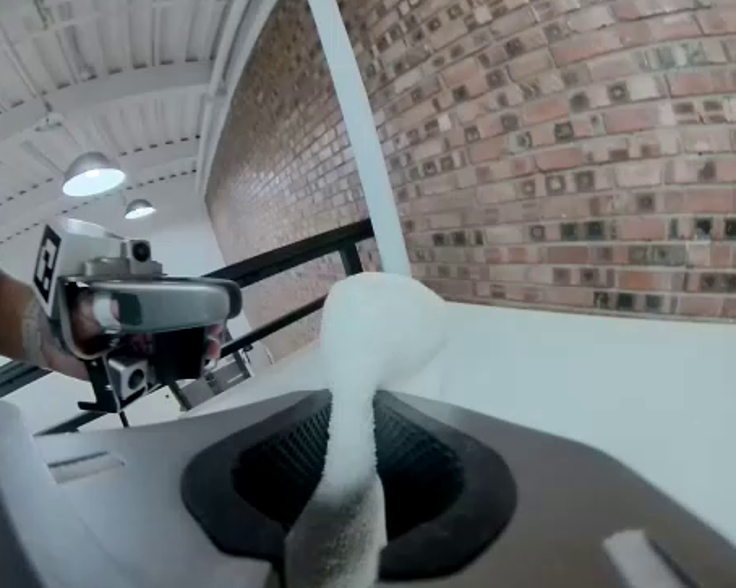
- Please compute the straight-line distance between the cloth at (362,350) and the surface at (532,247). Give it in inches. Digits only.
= 26.7
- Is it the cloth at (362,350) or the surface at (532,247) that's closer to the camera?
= cloth at (362,350)
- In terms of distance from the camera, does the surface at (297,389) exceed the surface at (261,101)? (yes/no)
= no
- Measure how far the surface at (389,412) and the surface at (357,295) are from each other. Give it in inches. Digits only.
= 2.2
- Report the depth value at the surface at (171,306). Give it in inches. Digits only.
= 4.4
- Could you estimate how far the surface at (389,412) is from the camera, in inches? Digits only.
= 3.7
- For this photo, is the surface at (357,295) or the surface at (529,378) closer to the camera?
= surface at (357,295)
